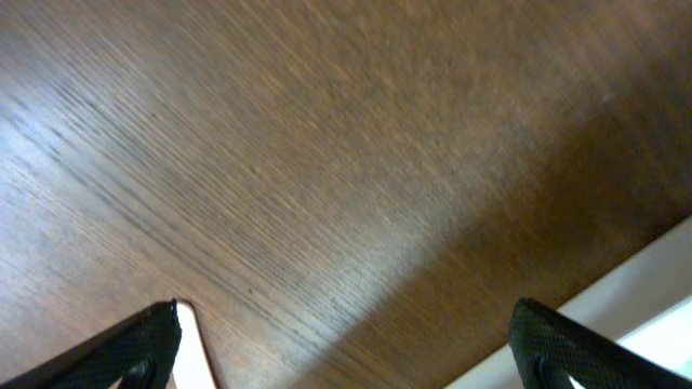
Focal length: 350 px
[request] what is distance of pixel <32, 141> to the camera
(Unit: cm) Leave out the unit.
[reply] 14.5
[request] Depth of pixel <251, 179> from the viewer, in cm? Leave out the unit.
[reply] 14.4
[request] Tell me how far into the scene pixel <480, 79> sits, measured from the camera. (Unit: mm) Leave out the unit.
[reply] 122
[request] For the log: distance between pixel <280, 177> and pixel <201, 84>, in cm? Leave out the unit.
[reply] 4.5
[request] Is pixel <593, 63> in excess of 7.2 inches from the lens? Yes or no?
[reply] No.
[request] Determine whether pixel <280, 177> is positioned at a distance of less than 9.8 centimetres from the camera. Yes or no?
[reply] No.
